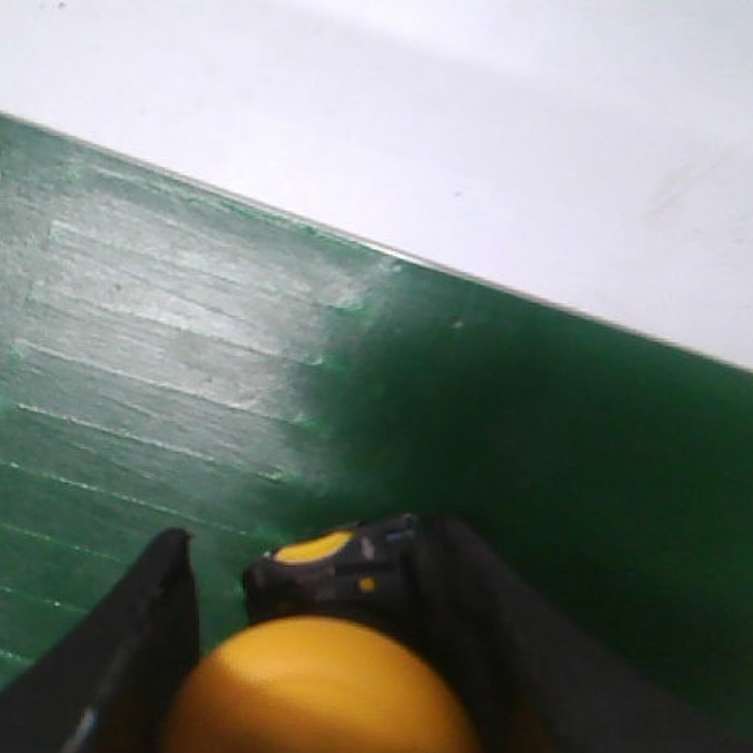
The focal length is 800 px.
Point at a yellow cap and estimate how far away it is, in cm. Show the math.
Position in the image: (300, 697)
Edge pixels: (177, 697), (454, 697)
Apparent size = 454 − 177 = 277 px
Actual size ≈ 3.1 cm
Depth = focal length × actual size ÷ apparent size = 800 × 3.1 ÷ 277 = 9.0 cm
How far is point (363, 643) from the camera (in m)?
0.09
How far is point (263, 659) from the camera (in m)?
0.09
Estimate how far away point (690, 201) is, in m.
0.25
